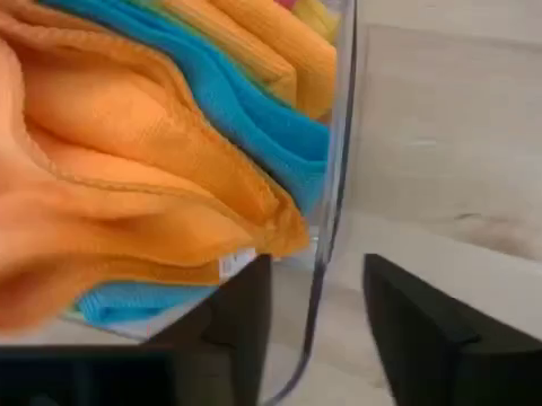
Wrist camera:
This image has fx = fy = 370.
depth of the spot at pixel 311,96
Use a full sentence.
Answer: The depth of the spot at pixel 311,96 is 16.6 cm.
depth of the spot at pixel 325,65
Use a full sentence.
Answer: The depth of the spot at pixel 325,65 is 16.2 cm.
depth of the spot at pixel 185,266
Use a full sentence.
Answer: The depth of the spot at pixel 185,266 is 14.9 cm.
